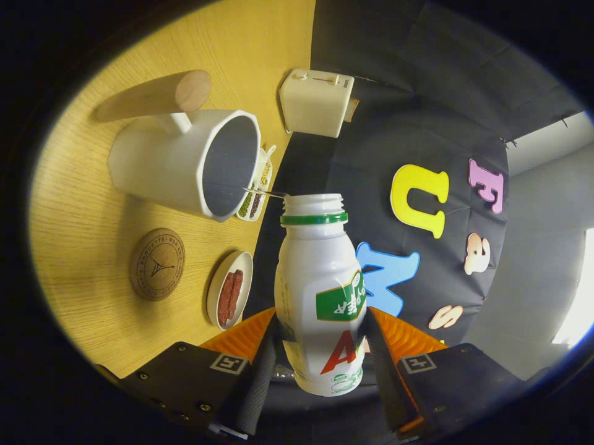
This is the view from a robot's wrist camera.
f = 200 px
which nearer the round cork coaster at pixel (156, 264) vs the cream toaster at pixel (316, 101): the round cork coaster
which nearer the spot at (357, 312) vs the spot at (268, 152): the spot at (357, 312)
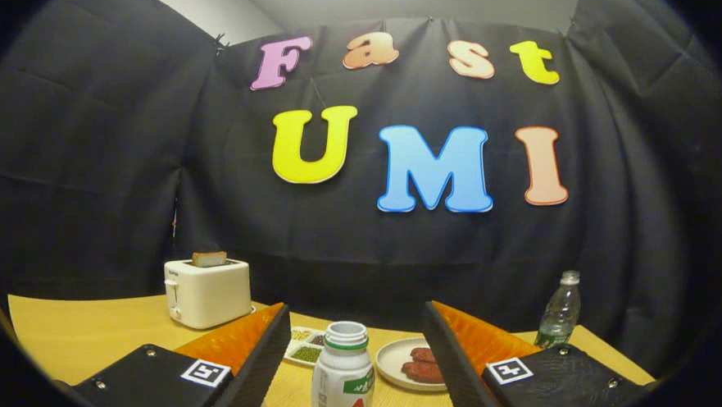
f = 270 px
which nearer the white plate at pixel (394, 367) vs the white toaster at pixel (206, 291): the white plate
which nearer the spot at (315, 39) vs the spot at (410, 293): the spot at (410, 293)
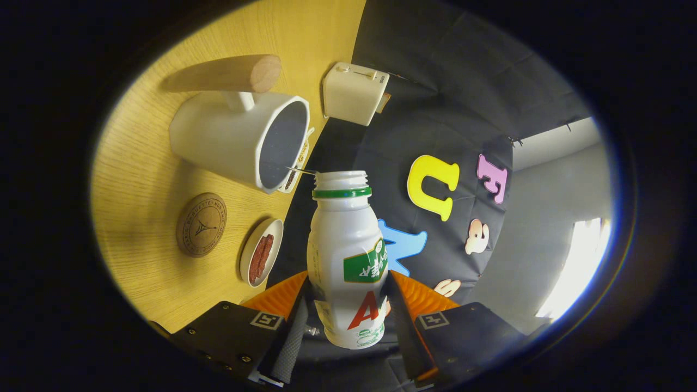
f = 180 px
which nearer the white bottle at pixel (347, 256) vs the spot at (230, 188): the white bottle at pixel (347, 256)
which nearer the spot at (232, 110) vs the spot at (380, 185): the spot at (232, 110)
